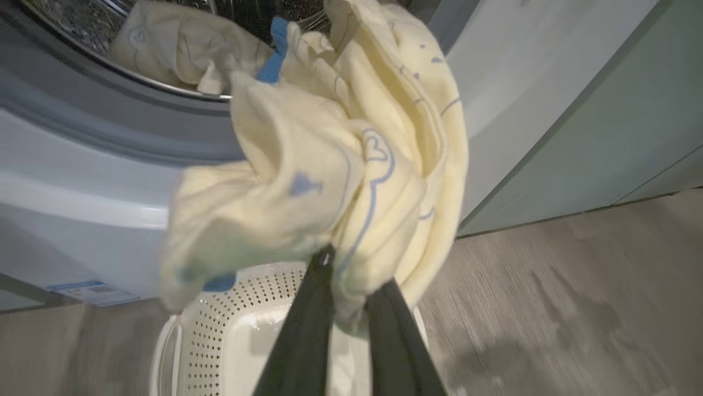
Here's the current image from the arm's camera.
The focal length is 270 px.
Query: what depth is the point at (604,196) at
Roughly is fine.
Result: 52cm
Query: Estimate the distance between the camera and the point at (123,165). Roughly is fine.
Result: 22cm
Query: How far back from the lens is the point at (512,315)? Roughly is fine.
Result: 51cm
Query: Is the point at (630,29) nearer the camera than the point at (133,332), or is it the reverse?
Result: The point at (630,29)
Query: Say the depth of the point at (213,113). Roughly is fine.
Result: 26cm
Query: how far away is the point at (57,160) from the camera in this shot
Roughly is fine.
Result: 20cm
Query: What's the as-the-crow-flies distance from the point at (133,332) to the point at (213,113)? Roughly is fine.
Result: 43cm
